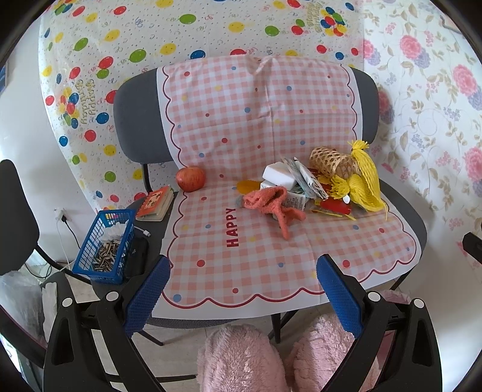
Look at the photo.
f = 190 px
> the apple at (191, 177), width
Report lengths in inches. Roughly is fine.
3 inches, roughly.
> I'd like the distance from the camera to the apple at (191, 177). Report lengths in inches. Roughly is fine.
19 inches or so.
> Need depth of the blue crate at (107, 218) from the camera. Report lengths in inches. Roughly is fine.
It's roughly 14 inches from the lens.
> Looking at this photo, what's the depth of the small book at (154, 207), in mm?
405 millimeters, roughly.
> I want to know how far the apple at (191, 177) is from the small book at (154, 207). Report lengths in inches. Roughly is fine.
Estimated: 5 inches.
